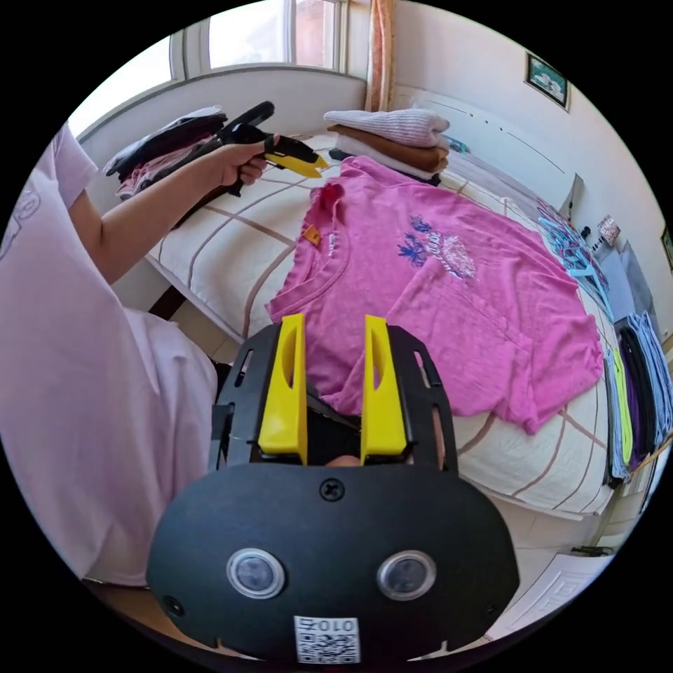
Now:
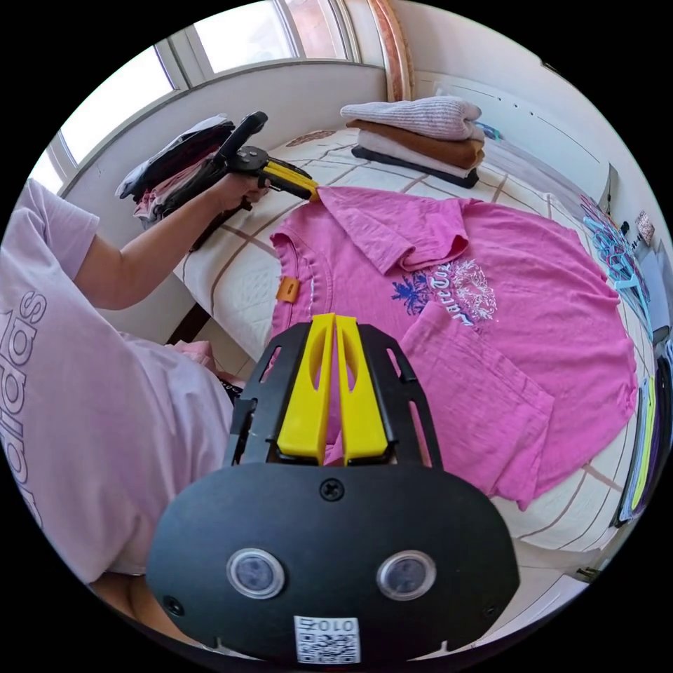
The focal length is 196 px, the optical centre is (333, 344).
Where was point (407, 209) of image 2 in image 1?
[402, 195]
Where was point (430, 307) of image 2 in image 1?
[431, 260]
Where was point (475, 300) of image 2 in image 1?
[461, 263]
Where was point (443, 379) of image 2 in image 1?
[448, 312]
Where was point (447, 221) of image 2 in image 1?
[434, 208]
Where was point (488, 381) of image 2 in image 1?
[480, 318]
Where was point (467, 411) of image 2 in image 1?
[469, 338]
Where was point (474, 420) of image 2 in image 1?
[477, 345]
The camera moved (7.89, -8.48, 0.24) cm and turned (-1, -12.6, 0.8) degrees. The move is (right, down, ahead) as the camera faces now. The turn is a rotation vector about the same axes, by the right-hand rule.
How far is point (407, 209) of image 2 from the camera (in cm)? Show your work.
Same point in image 1: (402, 195)
Lens distortion: too large to triangulate
Depth by eye ≈ 28.1 cm
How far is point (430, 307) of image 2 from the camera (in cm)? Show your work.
Same point in image 1: (431, 260)
Lens distortion: too large to triangulate
Depth by eye ≈ 20.9 cm
